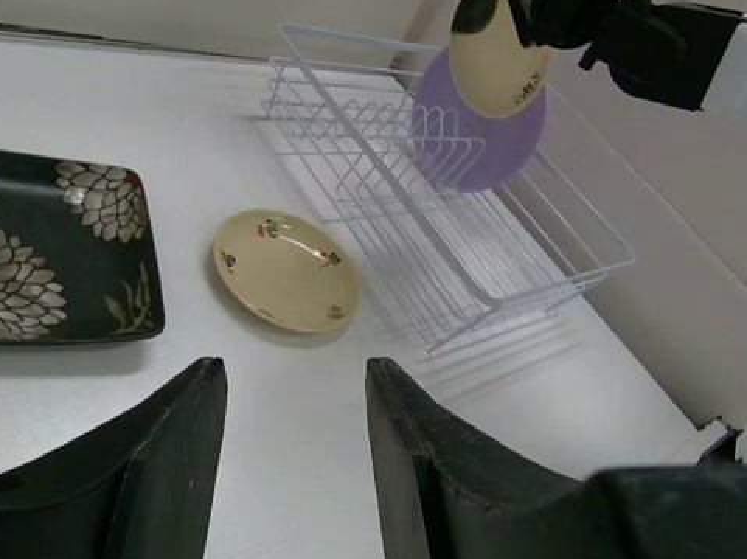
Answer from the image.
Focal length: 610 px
Query: Would panning the wrist camera slightly left bring the black flowered plate at x=6, y=249 nearer the image centre?
a) no
b) yes
Result: b)
Query: Dragging the black flowered plate at x=6, y=249 to the left in the image: away from the centre or toward the centre?
a) toward the centre
b) away from the centre
Result: b)
